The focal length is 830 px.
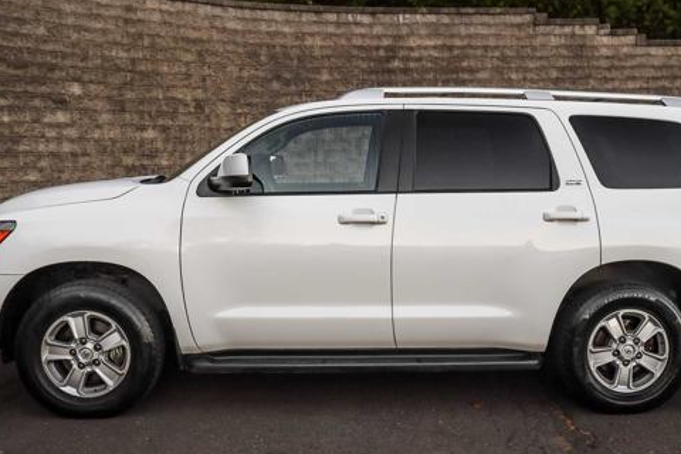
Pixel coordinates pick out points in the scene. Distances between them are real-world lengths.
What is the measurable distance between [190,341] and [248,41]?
8.53 metres

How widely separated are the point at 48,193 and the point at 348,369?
6.83 feet

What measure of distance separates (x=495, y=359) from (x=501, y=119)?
1447 millimetres

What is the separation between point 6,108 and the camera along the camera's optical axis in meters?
9.89

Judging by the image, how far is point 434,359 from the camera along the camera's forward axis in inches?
191

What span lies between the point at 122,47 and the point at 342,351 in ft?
24.7

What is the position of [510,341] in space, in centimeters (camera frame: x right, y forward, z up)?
(100, 486, -67)

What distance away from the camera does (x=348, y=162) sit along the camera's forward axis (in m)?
4.91

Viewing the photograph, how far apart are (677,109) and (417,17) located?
8.96m

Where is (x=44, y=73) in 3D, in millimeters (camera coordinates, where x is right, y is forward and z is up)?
(-3582, 10289, 1863)

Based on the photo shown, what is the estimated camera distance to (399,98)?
5130 millimetres

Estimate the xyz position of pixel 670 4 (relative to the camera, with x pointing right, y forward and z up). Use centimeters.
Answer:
(624, 1568, 420)

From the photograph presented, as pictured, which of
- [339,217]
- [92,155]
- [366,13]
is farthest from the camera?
[366,13]

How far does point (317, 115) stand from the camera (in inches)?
199

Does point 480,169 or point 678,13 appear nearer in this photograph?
point 480,169

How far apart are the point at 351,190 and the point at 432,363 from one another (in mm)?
1114

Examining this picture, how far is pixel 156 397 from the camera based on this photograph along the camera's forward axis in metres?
5.33

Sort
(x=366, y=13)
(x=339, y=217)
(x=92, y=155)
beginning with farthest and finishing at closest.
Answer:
(x=366, y=13) > (x=92, y=155) > (x=339, y=217)

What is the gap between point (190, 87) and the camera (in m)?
12.0

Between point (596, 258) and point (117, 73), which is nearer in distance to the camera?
point (596, 258)

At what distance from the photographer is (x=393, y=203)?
191 inches

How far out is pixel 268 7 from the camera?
42.0 feet

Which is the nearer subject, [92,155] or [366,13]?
[92,155]
